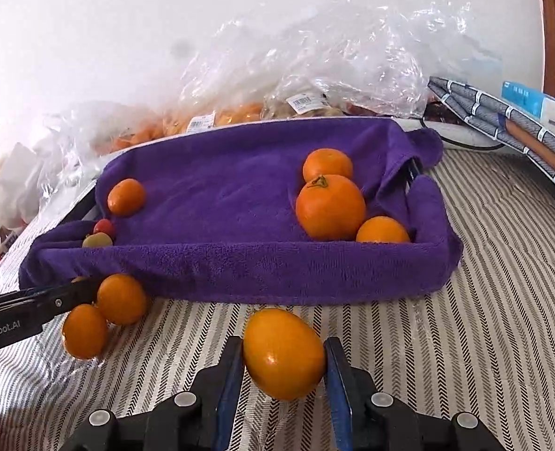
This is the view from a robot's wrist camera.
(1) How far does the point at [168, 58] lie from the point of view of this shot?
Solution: It's about 43.0 cm away.
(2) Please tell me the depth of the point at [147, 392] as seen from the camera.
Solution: That's 12.5 cm.
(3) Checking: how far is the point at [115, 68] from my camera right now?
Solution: Its depth is about 44.4 cm.
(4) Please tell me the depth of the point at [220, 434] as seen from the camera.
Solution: The depth is 6.1 cm.
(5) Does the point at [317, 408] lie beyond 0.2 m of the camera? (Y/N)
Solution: N.
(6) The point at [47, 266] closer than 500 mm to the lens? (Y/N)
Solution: Y.
